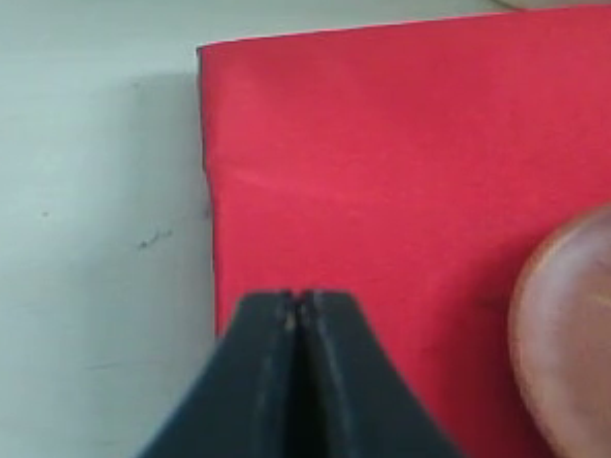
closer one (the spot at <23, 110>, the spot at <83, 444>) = spot at <83, 444>
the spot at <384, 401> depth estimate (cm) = 9
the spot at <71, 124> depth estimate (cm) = 43
